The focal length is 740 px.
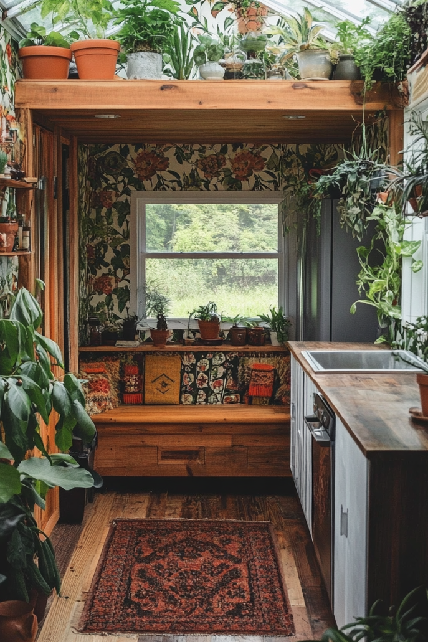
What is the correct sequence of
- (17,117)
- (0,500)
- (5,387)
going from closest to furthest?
(0,500) < (5,387) < (17,117)

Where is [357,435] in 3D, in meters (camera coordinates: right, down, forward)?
(0.43, 0.34, 2.25)

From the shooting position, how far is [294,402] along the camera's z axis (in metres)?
4.15

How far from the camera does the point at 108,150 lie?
519 centimetres

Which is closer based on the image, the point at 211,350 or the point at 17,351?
the point at 17,351

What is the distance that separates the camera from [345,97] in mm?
3776

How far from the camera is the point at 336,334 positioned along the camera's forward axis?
13.8ft

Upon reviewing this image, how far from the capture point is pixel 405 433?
2.28 metres

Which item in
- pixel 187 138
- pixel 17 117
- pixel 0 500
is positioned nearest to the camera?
pixel 0 500

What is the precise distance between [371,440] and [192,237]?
330cm

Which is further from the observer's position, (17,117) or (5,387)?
(17,117)

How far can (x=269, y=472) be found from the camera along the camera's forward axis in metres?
4.64

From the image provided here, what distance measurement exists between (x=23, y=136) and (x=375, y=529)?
2.65 m

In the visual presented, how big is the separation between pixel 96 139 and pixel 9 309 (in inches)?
67.9

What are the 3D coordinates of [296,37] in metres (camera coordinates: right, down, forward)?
(0.43, -1.47, 3.83)

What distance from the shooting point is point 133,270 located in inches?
207

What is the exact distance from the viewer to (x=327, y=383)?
309cm

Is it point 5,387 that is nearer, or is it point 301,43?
point 5,387

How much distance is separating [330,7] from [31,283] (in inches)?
84.7

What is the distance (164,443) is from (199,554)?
1034mm

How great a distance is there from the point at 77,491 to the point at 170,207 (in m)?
2.15

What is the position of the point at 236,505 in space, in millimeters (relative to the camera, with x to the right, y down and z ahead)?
(133, 1100, 4451)

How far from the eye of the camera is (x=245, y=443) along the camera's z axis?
4.65 meters
